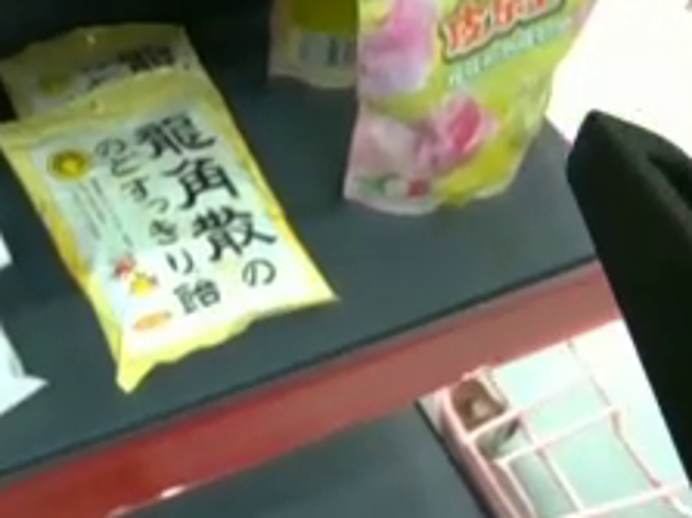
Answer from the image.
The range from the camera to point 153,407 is 51.9 cm.
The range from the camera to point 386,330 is 57.9 cm.
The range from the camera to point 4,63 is 63.6 cm.
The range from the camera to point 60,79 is 62.6 cm.
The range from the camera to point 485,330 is 61.2 cm.
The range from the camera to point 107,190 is 56.0 cm.
